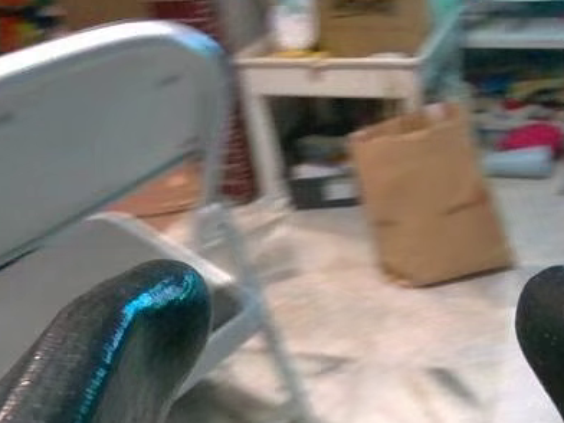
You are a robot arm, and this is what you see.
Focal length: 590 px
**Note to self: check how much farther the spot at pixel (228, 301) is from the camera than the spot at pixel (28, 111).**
28.5 cm

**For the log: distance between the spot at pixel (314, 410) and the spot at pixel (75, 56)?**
77.3 cm

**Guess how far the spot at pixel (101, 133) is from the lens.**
51.0 cm

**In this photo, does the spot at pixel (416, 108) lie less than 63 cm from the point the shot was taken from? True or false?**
false

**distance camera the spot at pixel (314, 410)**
102.4 cm

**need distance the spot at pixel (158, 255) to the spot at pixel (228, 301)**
13.9 cm

